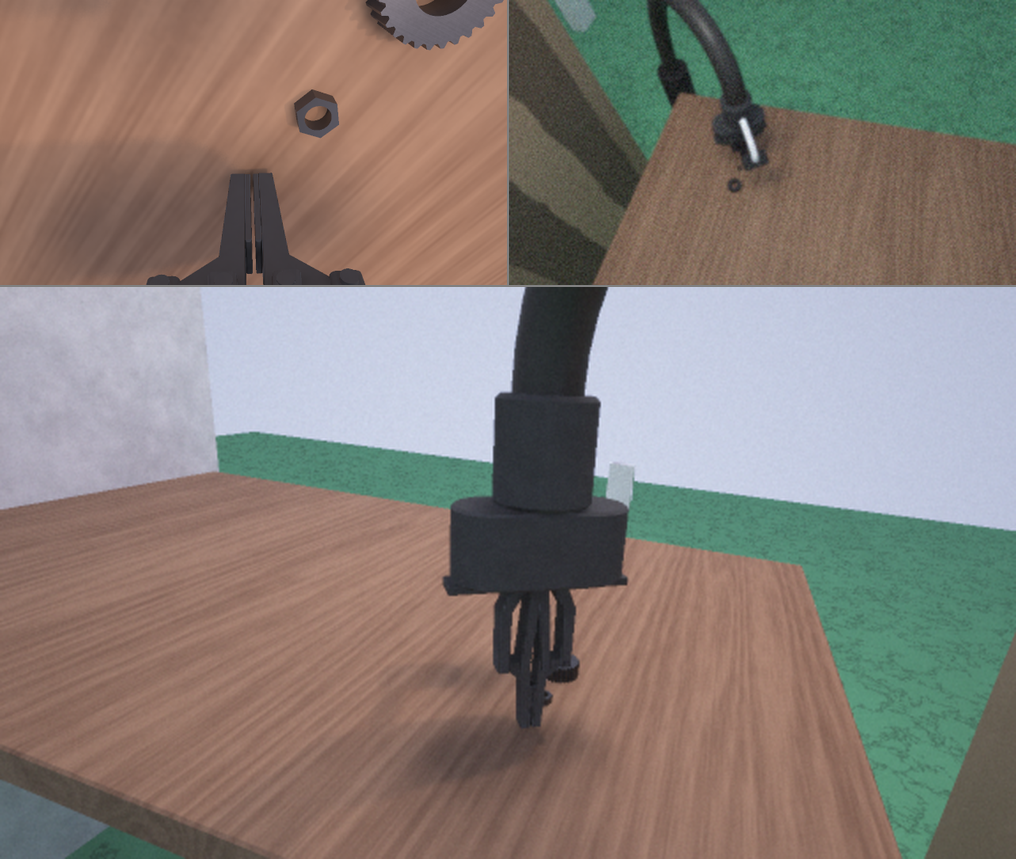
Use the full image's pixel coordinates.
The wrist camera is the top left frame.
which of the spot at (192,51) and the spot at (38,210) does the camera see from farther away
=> The spot at (38,210).
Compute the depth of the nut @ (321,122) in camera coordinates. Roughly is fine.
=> 125 mm.
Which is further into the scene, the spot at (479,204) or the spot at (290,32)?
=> The spot at (479,204).
